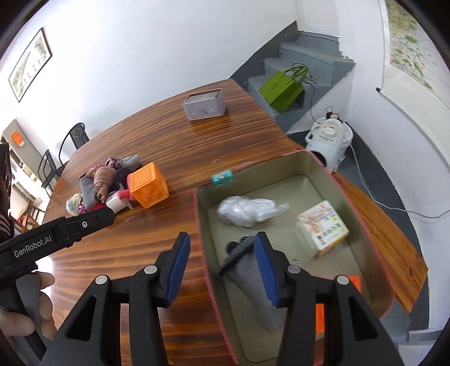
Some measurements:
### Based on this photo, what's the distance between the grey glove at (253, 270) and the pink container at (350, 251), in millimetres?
142 millimetres.

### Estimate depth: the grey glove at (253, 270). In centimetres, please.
15.7 centimetres.

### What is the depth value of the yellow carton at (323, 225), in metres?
0.165 metres.

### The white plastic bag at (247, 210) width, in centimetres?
3.7 centimetres.

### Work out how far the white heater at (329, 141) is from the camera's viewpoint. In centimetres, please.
42.5 centimetres.

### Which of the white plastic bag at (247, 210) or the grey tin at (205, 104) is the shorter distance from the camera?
The white plastic bag.

